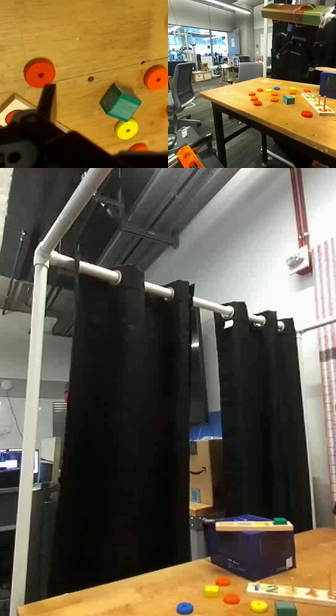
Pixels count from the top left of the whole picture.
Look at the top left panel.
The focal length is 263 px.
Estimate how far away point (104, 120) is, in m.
0.39
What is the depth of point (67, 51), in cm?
32.2
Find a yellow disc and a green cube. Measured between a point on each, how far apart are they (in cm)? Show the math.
Yellow disc: at (127, 129), depth ≈ 40.6 cm
Green cube: at (120, 104), depth ≈ 35.0 cm
Offset across the image ≈ 5.1 cm
Depth offset = 40.6 − 35.0 = 5.6 cm
Total distance = √(offset across the image² + depth offset²) = √(5.1² + 5.6²) = 7.6 cm
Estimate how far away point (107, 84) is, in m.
0.36
